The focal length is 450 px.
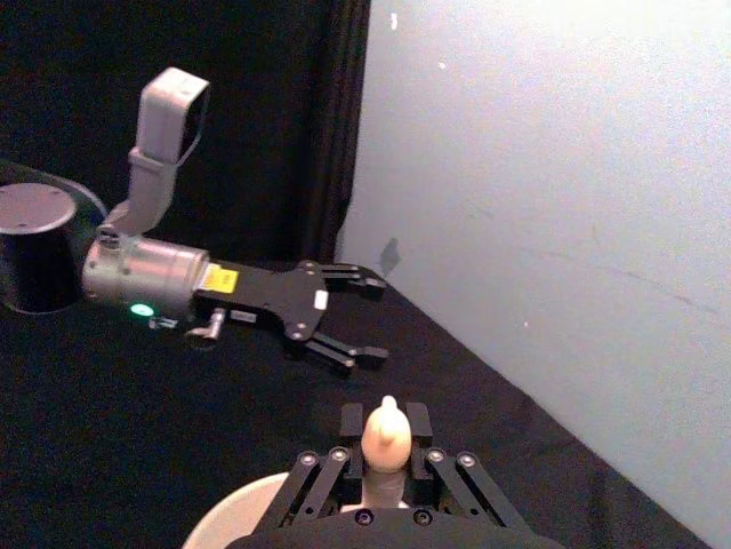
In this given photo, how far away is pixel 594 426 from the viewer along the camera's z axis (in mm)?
458

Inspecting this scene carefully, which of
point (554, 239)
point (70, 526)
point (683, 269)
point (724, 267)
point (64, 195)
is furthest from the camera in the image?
point (554, 239)

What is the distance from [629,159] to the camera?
0.425m

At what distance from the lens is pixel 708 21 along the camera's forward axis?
1.201 ft

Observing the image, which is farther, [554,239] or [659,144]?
[554,239]

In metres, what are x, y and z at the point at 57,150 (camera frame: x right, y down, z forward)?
(-0.526, -0.215, 0.768)

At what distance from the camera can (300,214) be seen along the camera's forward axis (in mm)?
984

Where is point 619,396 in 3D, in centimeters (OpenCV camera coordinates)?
(25.0, 11.8, 43.5)

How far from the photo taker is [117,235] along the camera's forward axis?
30.4cm

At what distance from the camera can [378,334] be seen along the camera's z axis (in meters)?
0.624

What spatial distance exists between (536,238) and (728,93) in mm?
218

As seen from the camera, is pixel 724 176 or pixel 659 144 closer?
pixel 724 176

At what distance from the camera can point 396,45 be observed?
2.618ft

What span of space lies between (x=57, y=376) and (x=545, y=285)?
51.9 cm

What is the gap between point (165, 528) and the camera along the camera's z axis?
1.001 ft

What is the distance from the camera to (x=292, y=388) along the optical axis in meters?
0.478

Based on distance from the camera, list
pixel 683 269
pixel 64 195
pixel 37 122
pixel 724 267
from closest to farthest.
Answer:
pixel 64 195
pixel 724 267
pixel 683 269
pixel 37 122

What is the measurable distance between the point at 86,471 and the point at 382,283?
27.1cm

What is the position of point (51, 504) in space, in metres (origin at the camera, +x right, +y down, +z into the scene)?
(-0.214, 0.158, 0.307)

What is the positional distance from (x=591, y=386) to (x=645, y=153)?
0.766 feet

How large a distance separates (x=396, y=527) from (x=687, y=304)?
396 millimetres

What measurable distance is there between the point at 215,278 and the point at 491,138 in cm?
41.9

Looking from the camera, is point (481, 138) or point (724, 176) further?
point (481, 138)
